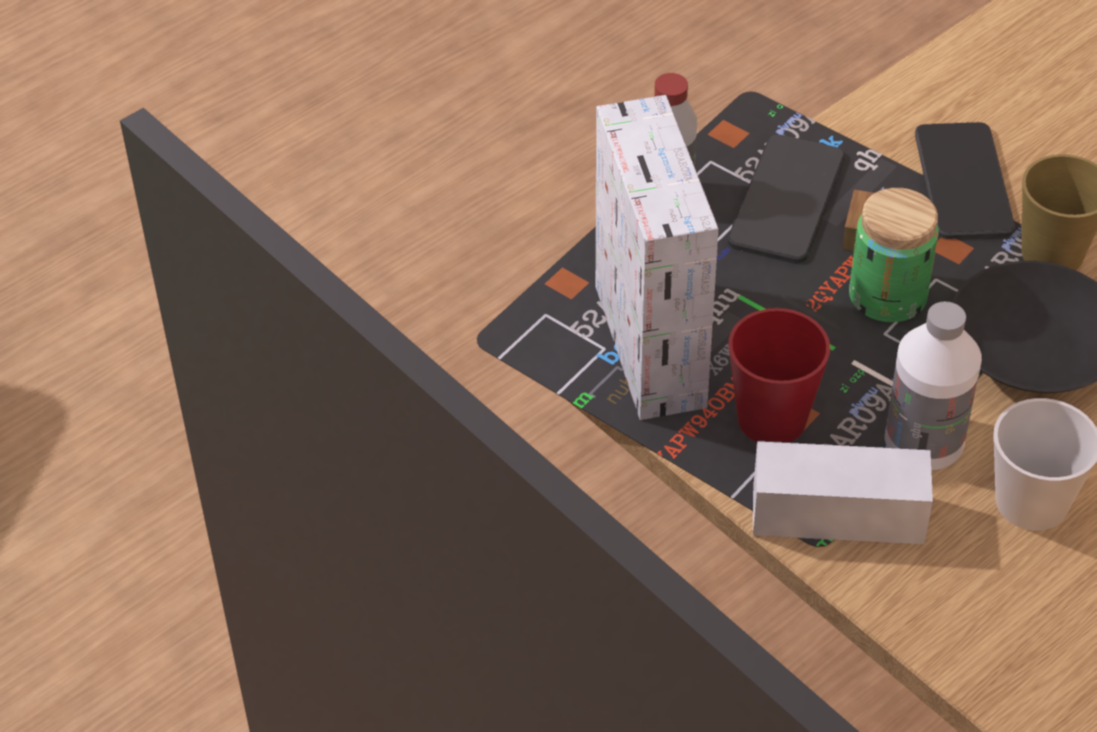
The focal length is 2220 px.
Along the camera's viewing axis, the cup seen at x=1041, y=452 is 1.85 m out.
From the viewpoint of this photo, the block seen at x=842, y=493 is 1.78 m away.
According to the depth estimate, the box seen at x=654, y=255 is 1.76 m from the camera.
